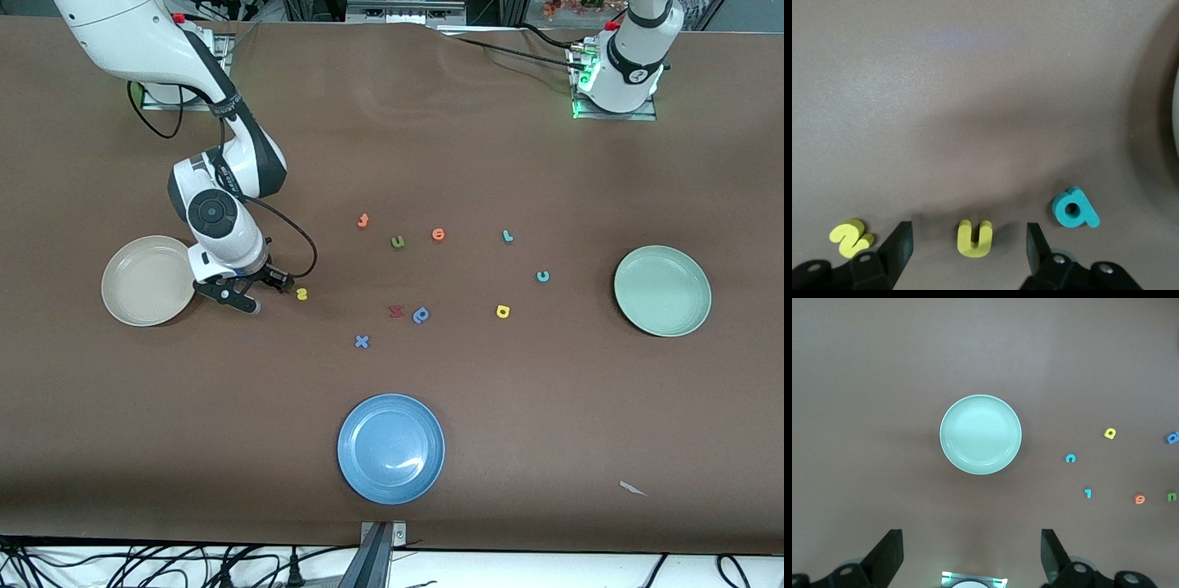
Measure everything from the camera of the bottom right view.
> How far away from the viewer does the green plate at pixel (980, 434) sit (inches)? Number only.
23.1
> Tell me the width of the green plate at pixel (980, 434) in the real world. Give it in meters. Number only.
0.199
